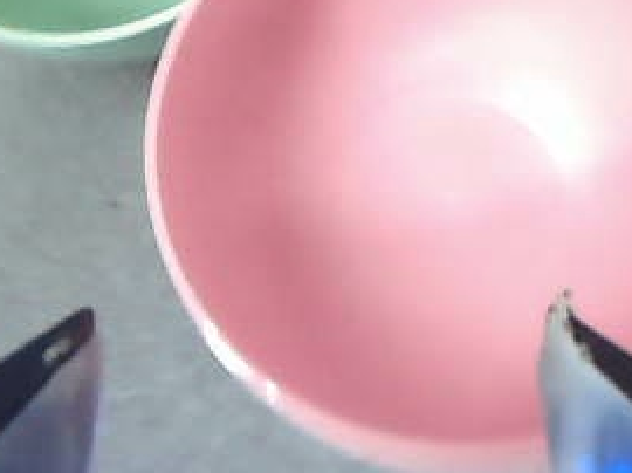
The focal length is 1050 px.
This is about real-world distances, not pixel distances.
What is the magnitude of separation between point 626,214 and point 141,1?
177 millimetres

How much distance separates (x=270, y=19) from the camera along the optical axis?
278mm

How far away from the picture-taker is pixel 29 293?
34.3cm

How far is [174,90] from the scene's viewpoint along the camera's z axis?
0.252 meters

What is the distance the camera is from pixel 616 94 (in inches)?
11.53

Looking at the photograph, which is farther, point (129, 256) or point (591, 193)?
point (129, 256)

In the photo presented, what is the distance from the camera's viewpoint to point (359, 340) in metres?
0.285

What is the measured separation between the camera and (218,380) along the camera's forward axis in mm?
331

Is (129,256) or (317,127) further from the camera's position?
(129,256)

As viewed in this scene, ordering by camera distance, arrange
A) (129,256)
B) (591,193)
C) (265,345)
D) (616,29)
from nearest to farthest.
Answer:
(265,345)
(616,29)
(591,193)
(129,256)

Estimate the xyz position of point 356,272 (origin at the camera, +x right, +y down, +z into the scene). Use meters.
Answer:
(0.012, 0.010, 0.304)

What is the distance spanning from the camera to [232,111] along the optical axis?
10.95 inches

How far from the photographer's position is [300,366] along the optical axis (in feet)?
0.850

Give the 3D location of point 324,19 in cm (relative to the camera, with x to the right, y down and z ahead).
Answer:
(0.2, -6.1, 29.3)

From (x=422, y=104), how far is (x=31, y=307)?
140 mm

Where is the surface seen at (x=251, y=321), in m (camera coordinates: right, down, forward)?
(-0.016, 0.021, 0.261)

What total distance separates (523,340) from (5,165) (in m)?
0.181

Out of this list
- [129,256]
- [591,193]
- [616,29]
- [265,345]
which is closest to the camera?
[265,345]

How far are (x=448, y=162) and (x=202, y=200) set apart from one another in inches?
3.47

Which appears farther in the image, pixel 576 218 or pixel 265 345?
pixel 576 218

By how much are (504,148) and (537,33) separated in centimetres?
3.7

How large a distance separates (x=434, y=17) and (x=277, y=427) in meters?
0.132

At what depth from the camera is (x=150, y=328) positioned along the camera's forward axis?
33.6cm
